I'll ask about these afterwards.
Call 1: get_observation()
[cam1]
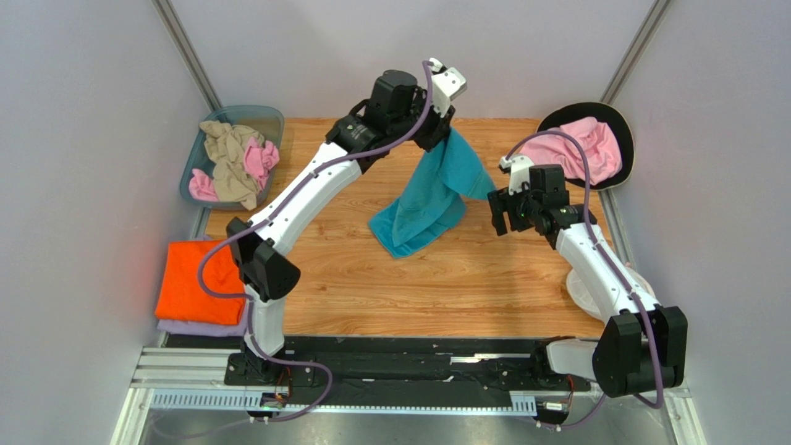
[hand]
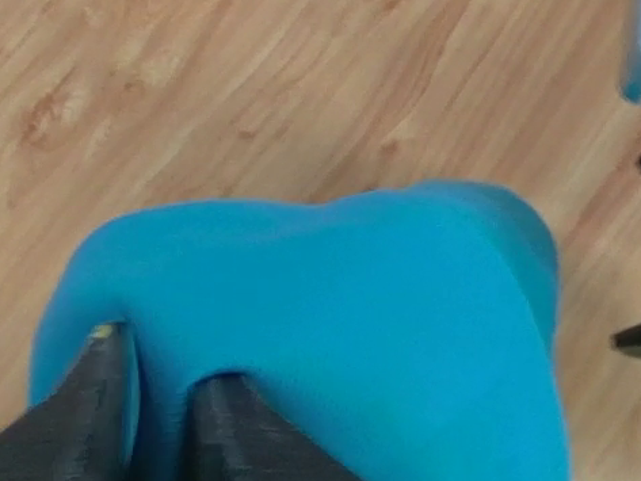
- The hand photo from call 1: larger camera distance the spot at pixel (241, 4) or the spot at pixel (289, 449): The spot at pixel (241, 4).
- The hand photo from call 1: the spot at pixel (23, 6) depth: 544mm.
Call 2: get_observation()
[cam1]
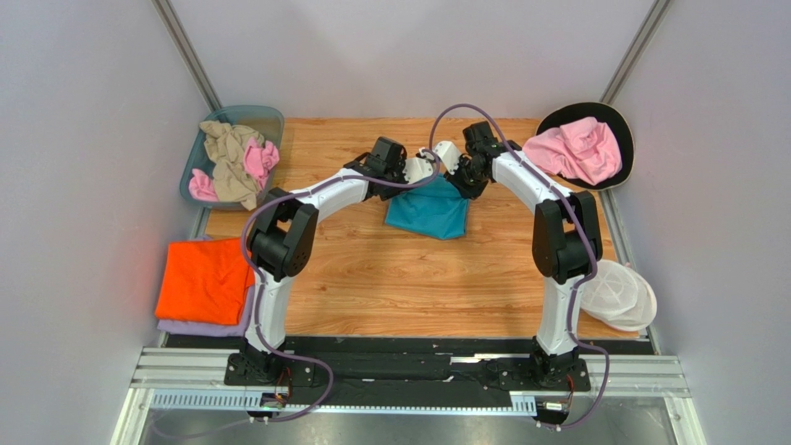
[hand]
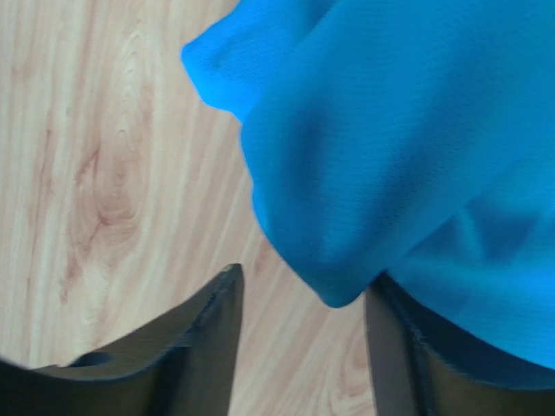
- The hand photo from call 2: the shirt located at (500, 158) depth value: 131mm.
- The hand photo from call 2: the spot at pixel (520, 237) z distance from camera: 141mm.
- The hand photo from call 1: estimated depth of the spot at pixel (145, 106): 527mm.
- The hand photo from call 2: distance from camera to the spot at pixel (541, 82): 119mm.
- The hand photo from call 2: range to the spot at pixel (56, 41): 262mm.
